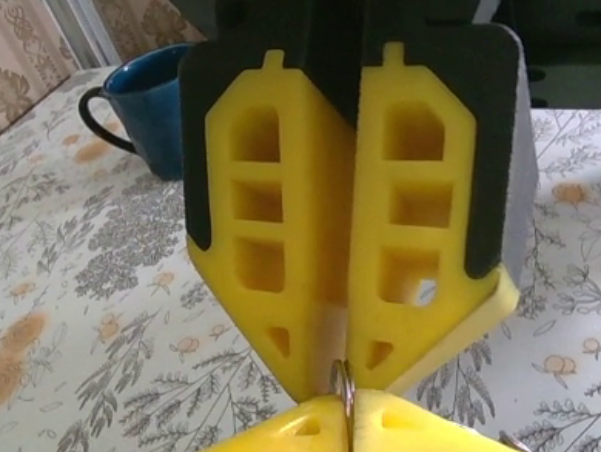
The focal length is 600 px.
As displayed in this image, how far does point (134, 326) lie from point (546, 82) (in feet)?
1.02

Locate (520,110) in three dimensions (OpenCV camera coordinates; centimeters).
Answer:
(3.5, -1.8, 9.2)

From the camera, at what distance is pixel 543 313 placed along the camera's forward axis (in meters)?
0.30

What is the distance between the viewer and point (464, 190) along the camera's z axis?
9.4cm

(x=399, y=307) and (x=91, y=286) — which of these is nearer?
(x=399, y=307)

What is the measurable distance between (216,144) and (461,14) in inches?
1.94

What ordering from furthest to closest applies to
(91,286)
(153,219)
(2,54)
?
(2,54), (153,219), (91,286)

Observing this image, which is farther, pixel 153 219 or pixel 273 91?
pixel 153 219

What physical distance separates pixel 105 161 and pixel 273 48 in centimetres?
50.4

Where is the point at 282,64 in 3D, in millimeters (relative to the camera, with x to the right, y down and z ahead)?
(-3, -29, 107)

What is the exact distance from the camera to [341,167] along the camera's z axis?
121 millimetres

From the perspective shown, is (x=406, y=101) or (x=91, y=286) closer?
(x=406, y=101)

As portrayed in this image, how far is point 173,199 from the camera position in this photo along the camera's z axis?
0.49 m

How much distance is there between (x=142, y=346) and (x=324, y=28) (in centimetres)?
29.2

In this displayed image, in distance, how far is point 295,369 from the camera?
0.11 metres

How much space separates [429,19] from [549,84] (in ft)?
0.17

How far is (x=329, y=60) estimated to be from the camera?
0.376 ft

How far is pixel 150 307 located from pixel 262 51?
1.007ft

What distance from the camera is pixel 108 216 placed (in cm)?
49.5

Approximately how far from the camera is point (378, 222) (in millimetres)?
101

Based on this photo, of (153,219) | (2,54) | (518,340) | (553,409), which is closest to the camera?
(553,409)

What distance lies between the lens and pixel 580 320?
0.940 ft

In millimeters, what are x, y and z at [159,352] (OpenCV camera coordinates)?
(-81, 73, 357)
